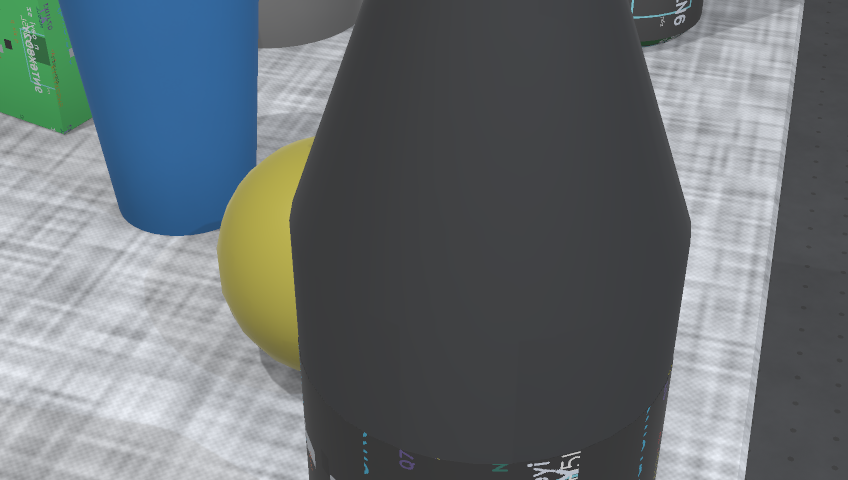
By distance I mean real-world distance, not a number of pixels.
The spot at (239, 174) and the spot at (202, 192) sit about 1.5 centimetres from each other.
Measured from the camera, the spot at (202, 192) is 41.1 centimetres away.
The spot at (367, 330) lies at a distance from the spot at (580, 95) of about 4.3 centimetres.
